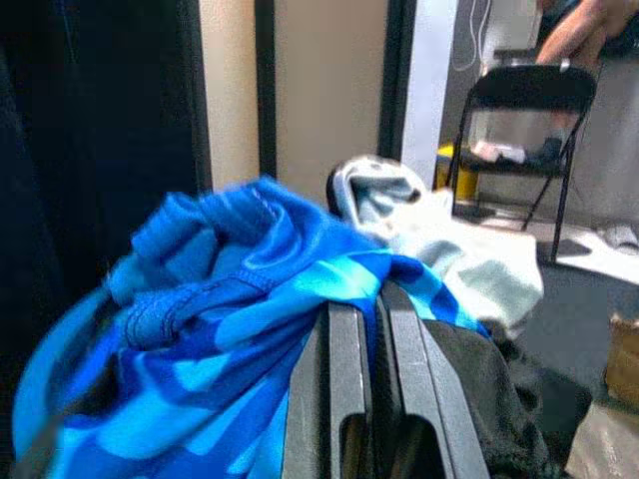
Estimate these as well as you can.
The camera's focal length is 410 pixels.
farther from camera: the surface at (416,162) or the surface at (334,418)? the surface at (416,162)
Give the depth of the surface at (240,77) relative to the camera. 85.8 cm
which one is more distant the surface at (435,396) or the surface at (295,152) the surface at (295,152)
For this image, determine the depth of the surface at (134,60). 33.7 cm
